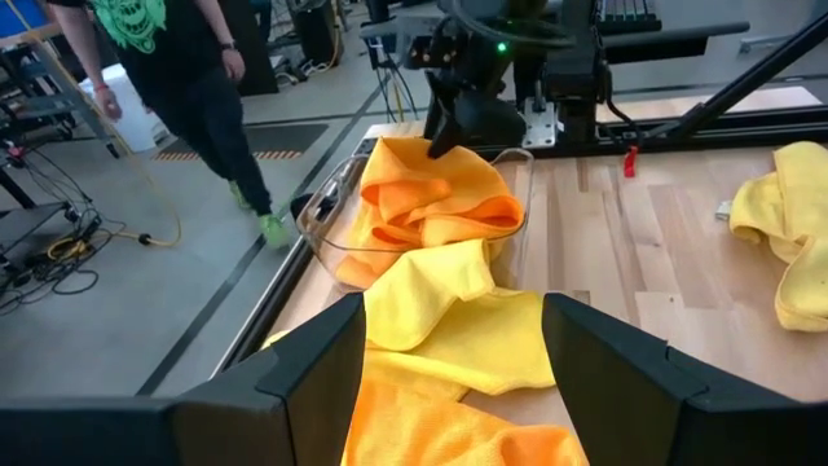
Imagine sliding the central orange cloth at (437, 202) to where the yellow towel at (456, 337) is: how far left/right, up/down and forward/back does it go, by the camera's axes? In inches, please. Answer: right: 0.7, down: 5.5, back: 0.8
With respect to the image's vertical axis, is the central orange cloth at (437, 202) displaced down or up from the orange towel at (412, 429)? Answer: up
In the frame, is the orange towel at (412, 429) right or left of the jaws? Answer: left
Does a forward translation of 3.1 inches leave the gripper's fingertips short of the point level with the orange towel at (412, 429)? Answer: yes
